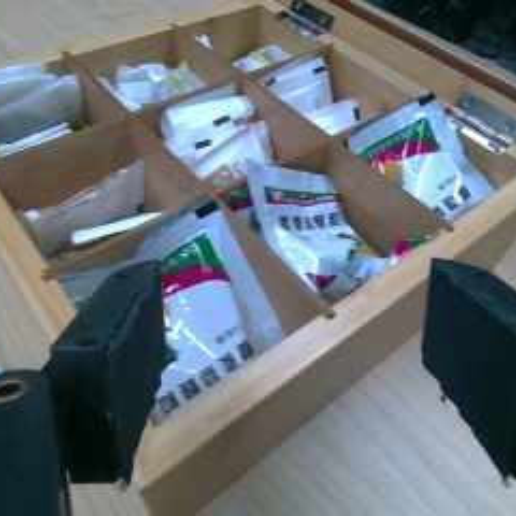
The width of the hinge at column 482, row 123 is 1.9 cm.
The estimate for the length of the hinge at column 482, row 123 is 3.7 cm.
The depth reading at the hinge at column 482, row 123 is 24.3 cm.
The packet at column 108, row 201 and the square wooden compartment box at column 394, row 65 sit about 18.0 cm from each other.
